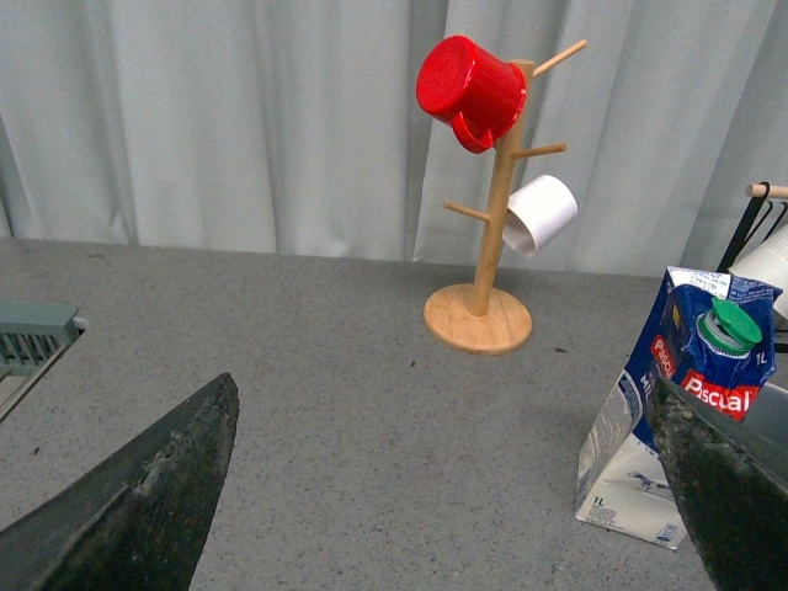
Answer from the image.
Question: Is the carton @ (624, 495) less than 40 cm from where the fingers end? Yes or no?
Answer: yes

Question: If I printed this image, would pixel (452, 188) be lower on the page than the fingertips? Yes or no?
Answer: no

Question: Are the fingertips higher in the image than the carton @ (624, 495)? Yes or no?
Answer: yes

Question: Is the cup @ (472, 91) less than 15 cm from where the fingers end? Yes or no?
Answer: no

